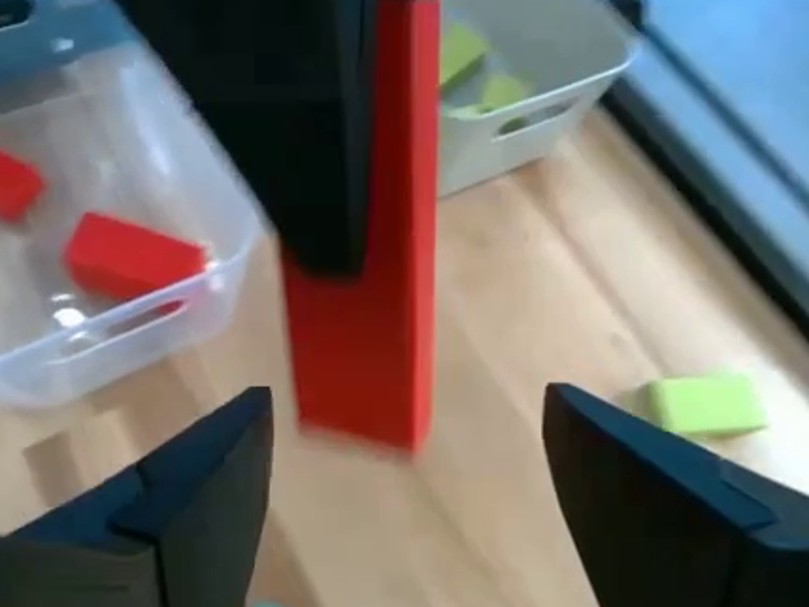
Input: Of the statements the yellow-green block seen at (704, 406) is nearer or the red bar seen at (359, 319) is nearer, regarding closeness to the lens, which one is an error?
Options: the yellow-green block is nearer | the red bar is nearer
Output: the yellow-green block is nearer
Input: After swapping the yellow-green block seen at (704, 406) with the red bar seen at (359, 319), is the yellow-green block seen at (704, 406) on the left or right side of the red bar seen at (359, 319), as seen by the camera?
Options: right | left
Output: left
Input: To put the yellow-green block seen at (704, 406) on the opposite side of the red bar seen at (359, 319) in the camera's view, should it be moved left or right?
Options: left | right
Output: left
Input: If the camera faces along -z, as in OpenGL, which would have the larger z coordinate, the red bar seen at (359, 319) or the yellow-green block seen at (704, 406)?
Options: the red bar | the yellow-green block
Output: the red bar
